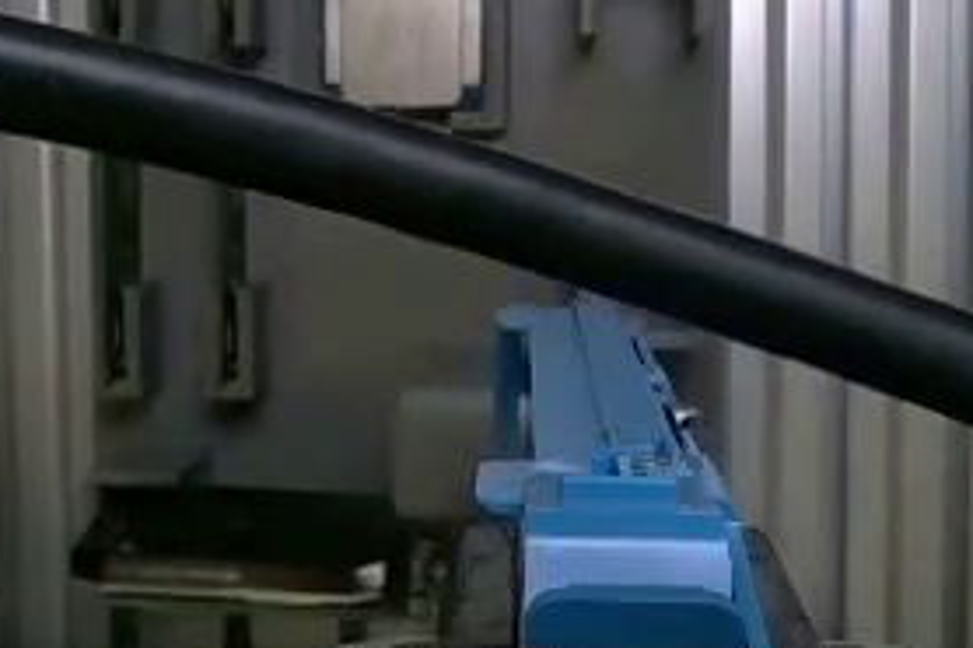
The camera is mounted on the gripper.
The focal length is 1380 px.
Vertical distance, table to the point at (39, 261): 0.0 in.
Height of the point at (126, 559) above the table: 2.8 in.
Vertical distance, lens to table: 17.8 in.
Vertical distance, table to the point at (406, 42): 0.7 in.
